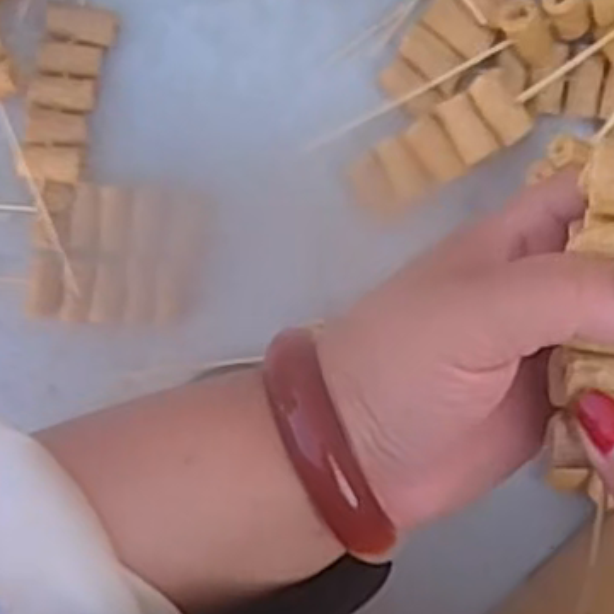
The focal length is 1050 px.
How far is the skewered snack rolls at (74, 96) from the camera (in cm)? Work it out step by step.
Opposite edges: (81, 5), (39, 188)
Real size: about 10.4 cm
Size in pixels = sqrt((81 - 39)^2 + (188 - 5)^2) = 188 px
Depth = focal length * real size / size in pixels = 1050 * 10.4 / 188 = 58.1 cm
